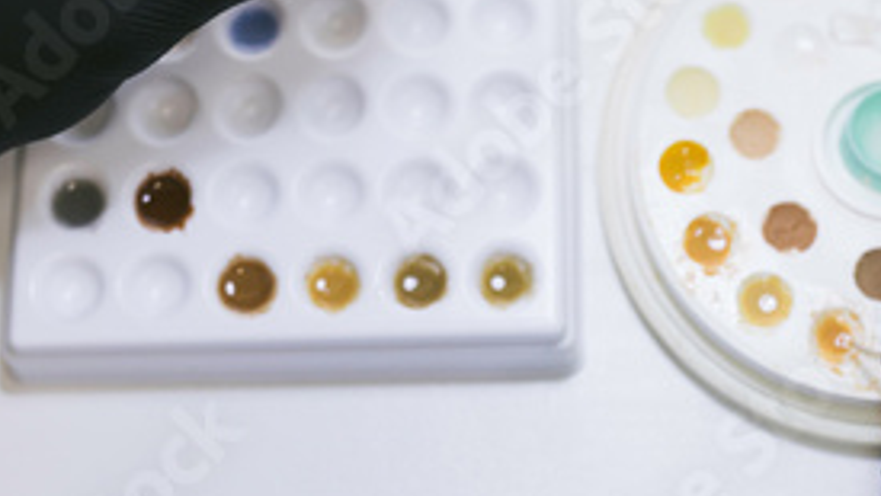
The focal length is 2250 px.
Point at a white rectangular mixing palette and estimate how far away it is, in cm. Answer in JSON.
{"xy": [318, 196], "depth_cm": 62.1}
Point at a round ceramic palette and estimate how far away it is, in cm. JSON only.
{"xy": [872, 152], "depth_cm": 61.5}
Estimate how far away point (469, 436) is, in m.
0.612
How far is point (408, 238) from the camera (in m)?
0.610
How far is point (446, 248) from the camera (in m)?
0.608
